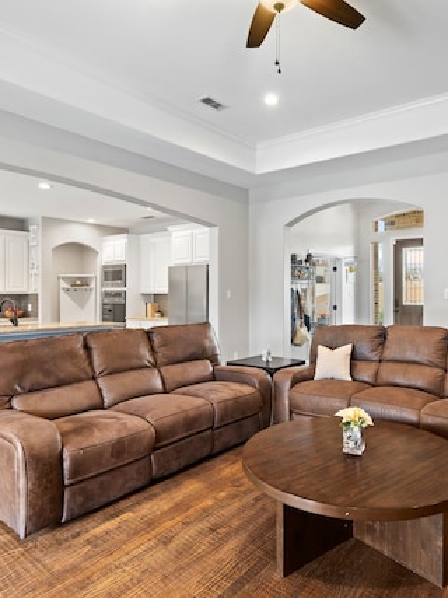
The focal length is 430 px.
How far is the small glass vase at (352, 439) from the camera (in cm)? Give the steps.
Edge pixels: (354, 426), (354, 455)
Real size ~ 15.2 cm
Apparent size = 455 - 426 = 29 px
Distance = focal length * real size / apparent size = 430 * 15.2 / 29 = 225.4 cm
